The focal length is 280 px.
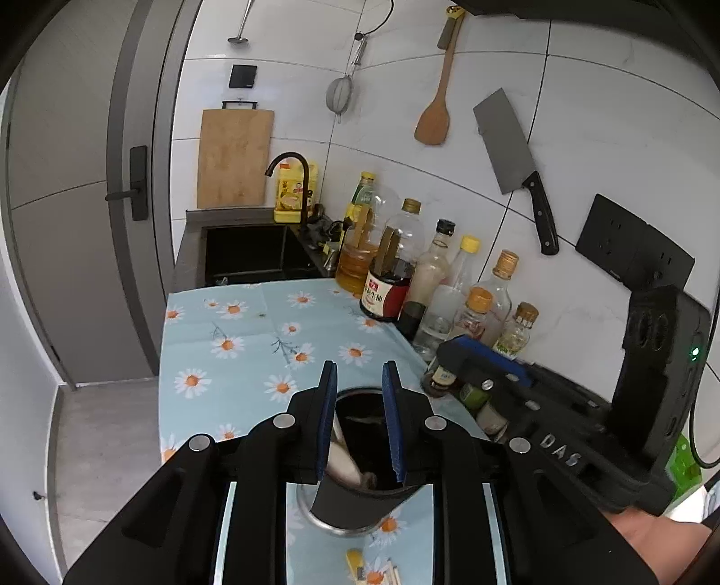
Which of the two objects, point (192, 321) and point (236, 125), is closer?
point (192, 321)

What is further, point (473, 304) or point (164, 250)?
point (164, 250)

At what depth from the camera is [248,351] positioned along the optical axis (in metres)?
0.45

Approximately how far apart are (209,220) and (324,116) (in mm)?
573

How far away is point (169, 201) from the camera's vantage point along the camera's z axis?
793mm

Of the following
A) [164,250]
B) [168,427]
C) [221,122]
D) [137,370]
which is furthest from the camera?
[137,370]

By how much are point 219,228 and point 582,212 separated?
1.00 meters

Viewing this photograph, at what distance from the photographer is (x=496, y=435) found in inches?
14.75

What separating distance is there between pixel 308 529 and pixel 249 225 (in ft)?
3.04

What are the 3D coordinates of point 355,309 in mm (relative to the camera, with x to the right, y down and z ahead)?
(-14, 19, 619)

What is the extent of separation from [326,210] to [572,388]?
1.01 meters

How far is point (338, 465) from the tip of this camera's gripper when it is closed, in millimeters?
90

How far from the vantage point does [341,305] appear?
62.4 cm

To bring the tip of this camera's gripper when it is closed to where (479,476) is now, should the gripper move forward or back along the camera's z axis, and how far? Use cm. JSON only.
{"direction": "back", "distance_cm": 7.5}

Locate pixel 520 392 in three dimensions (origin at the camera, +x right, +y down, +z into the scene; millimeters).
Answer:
(76, 44, 112)

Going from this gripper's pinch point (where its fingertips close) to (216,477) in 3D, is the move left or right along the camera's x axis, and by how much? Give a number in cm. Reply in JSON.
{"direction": "left", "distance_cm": 4.2}

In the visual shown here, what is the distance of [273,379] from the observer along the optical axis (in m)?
0.41

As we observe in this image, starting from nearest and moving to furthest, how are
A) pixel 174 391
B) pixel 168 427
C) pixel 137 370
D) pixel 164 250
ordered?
pixel 168 427 → pixel 174 391 → pixel 164 250 → pixel 137 370

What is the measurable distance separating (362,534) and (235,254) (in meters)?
0.95

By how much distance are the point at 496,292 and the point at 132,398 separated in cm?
165.1

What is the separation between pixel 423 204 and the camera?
0.57 m

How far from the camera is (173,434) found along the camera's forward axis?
0.923 ft

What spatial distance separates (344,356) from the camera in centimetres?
49.2

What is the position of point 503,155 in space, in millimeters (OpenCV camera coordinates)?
(232, -238, 366)

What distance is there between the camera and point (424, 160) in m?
0.54

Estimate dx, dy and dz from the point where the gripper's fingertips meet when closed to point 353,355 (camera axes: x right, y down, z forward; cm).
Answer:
(-1.4, 6.5, 36.9)

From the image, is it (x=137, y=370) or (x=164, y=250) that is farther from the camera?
(x=137, y=370)
